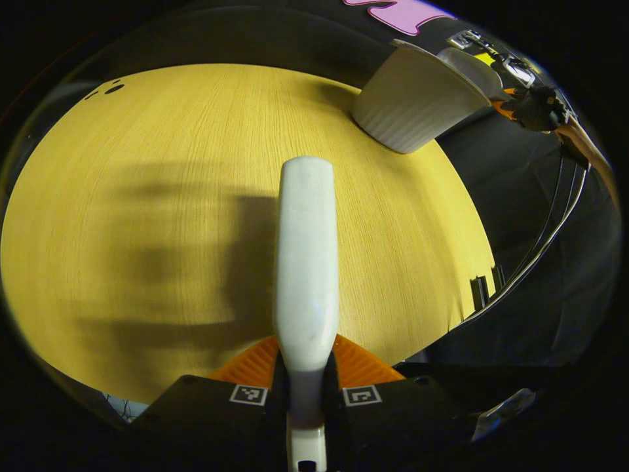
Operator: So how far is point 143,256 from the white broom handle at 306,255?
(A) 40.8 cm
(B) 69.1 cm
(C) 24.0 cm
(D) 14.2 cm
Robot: D
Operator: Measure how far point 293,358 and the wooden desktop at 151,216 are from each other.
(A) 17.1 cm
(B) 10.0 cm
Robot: A
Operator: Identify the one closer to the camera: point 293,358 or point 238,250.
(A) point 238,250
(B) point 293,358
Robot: B
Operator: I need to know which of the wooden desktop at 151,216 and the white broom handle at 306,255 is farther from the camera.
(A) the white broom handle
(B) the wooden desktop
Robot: B
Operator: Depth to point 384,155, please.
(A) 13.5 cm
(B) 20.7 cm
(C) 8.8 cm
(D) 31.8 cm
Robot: D
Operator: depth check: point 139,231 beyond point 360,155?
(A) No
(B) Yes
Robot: A
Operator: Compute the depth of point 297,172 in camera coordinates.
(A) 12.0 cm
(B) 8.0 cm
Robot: A
